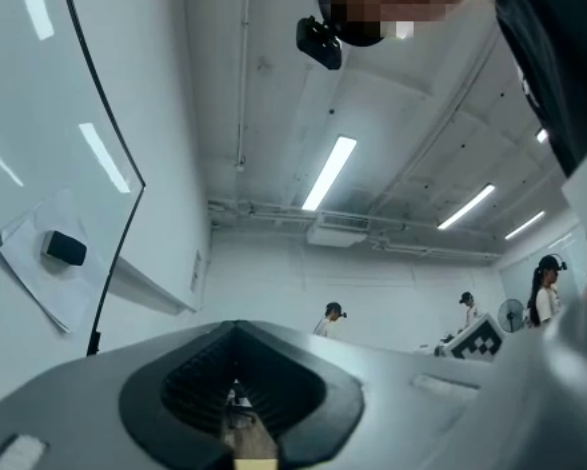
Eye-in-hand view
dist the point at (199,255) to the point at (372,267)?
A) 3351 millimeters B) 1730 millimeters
A) 3351 millimeters
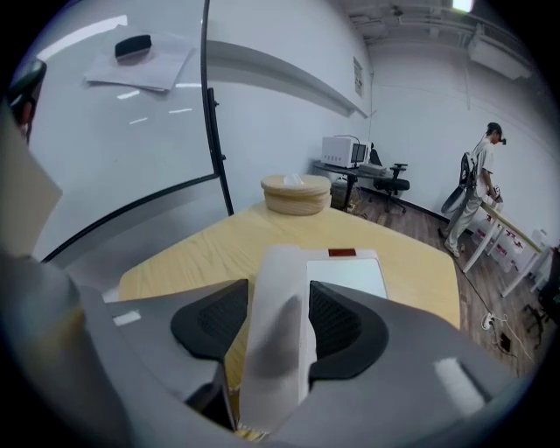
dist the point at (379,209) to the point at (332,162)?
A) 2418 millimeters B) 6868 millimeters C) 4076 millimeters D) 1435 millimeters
D) 1435 millimeters
